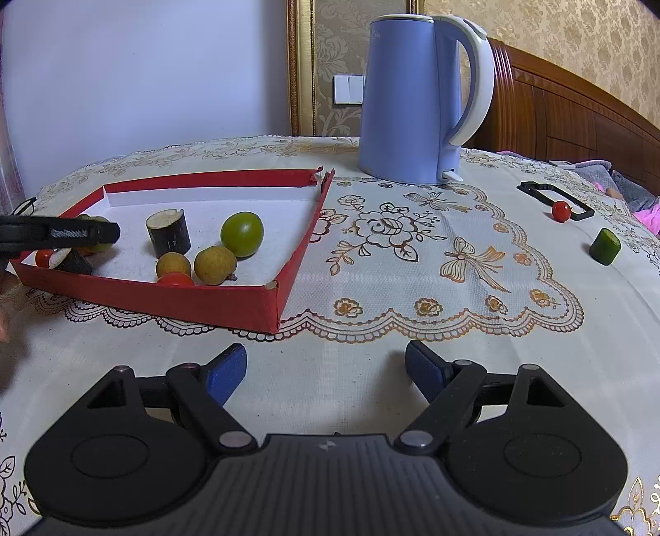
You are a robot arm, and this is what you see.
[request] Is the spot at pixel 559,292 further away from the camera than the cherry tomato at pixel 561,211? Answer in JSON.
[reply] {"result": false}
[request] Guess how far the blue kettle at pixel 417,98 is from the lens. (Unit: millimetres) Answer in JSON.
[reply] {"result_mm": 319}
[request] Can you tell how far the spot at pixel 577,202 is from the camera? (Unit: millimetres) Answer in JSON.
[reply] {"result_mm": 362}
